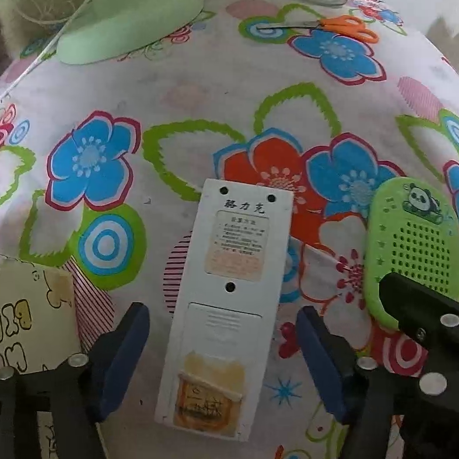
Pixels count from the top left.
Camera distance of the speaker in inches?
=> ~4.9 inches.
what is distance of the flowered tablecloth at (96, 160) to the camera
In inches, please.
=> ~6.4 inches.
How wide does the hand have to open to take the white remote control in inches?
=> ~1.7 inches.
